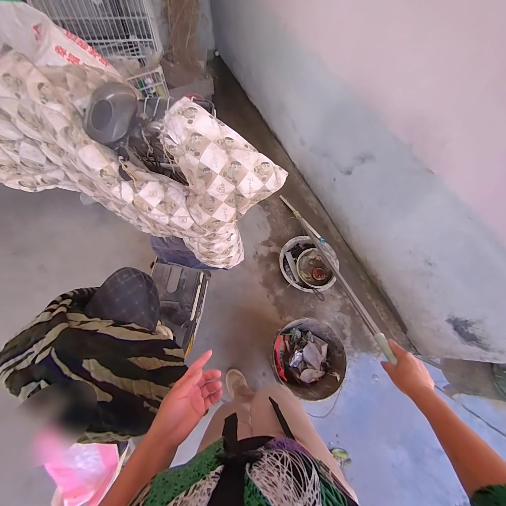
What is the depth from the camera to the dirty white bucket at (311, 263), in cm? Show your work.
Edges: (279, 264), (339, 265)
Real span parallel to the image plane ≈ 37.7 cm
Span in the image = √((339 - 279)² + (265 - 264)²) = 60 px
Focal length ≈ 220 px
Depth = focal length · real span / span in the image = 220 · 37.7 / 60 = 138.2 cm
